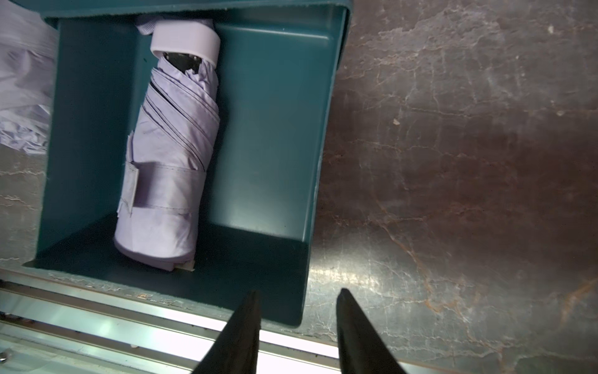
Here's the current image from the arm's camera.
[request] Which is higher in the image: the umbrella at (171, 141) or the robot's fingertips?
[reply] The umbrella at (171, 141)
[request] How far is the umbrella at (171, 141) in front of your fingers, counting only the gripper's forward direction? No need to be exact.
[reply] About 9 cm
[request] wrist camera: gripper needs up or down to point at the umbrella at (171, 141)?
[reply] Up
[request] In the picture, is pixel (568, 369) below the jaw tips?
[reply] Yes
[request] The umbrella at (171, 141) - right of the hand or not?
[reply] No
